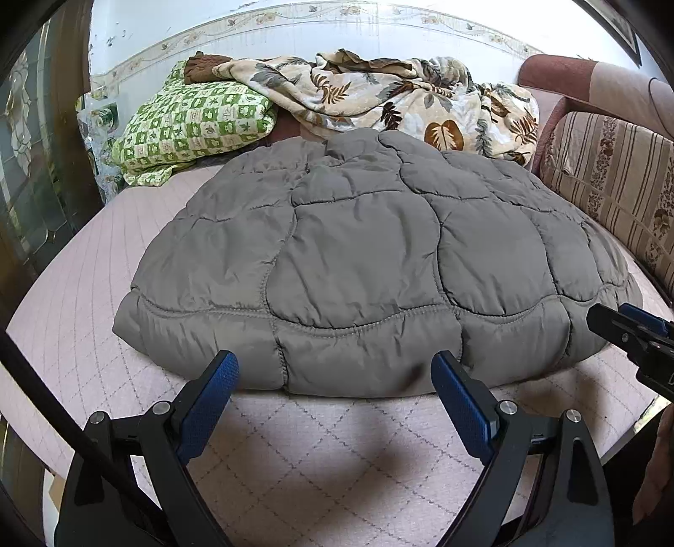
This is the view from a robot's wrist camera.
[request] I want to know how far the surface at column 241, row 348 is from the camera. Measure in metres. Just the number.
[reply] 0.124
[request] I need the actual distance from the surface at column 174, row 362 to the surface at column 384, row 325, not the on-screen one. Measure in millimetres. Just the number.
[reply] 128
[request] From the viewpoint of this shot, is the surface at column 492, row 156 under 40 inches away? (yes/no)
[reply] yes
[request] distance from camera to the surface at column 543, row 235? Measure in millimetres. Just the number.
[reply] 158
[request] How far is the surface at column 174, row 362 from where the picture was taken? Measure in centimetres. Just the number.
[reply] 13.3
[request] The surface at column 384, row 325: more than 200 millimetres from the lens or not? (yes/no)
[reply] no
